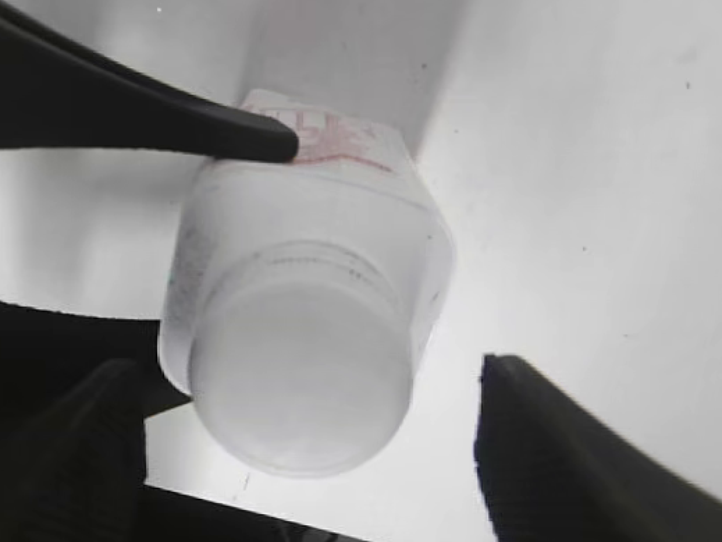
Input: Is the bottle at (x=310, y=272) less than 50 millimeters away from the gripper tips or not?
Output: yes
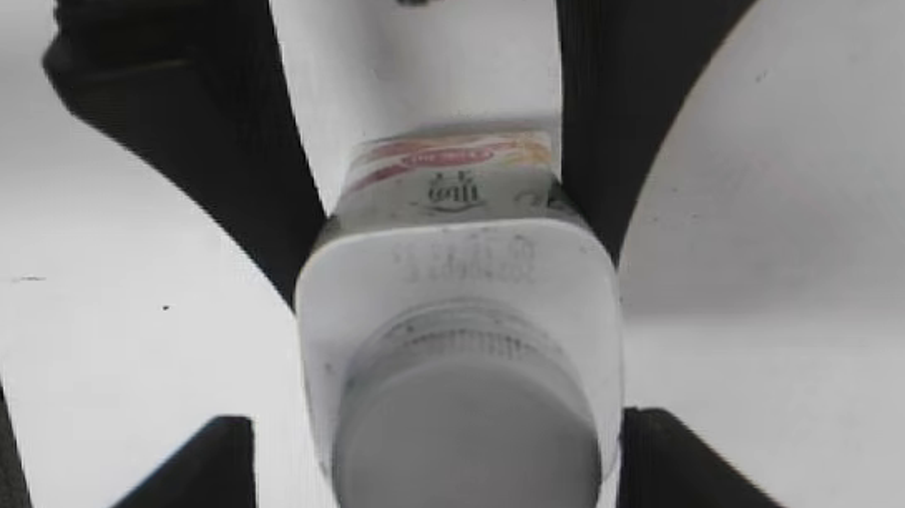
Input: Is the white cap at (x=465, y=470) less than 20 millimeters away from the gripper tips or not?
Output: yes
